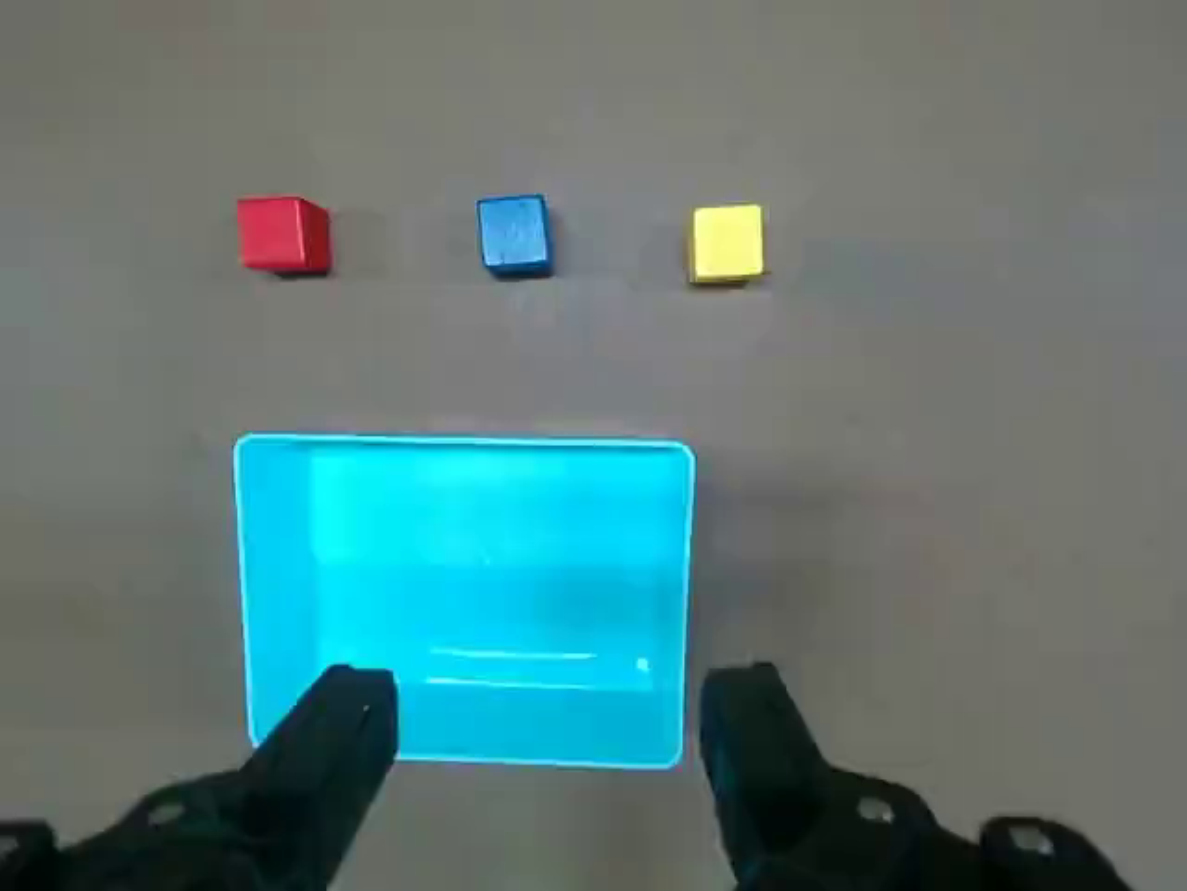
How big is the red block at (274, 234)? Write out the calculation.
Real span ≈ 6.3 cm
Opposite edges: (240, 234), (329, 234)
Span in the image = 329 - 240 = 89 px
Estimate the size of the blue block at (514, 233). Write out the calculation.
Real span ≈ 5.5 cm
Opposite edges: (511, 197), (518, 275)
Span in the image = √((518 - 511)² + (275 - 197)²) = 78 px
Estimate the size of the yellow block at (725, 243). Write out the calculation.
Real span ≈ 5.3 cm
Opposite edges: (724, 207), (727, 281)
Span in the image = √((727 - 724)² + (281 - 207)²) = 74 px
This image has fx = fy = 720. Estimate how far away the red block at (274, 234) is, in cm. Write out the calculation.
Distance from the camera = focal length · real span / span in the image = 720 · 6.3 / 89 = 51.0 cm
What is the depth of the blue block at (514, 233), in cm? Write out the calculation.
Distance from the camera = focal length · real span / span in the image = 720 · 5.5 / 78 = 50.8 cm
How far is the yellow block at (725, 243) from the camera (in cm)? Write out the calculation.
Distance from the camera = focal length · real span / span in the image = 720 · 5.3 / 74 = 51.6 cm
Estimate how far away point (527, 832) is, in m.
0.64
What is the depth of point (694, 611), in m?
0.61
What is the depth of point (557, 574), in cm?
60.5
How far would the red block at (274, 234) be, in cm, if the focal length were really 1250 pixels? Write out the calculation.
Distance from the camera = focal length · real span / span in the image = 1250 · 6.3 / 89 = 88.5 cm
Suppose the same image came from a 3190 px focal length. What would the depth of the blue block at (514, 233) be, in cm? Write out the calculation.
Distance from the camera = focal length · real span / span in the image = 3190 · 5.5 / 78 = 224.9 cm
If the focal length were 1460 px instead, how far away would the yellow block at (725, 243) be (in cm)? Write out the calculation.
Distance from the camera = focal length · real span / span in the image = 1460 · 5.3 / 74 = 104.6 cm
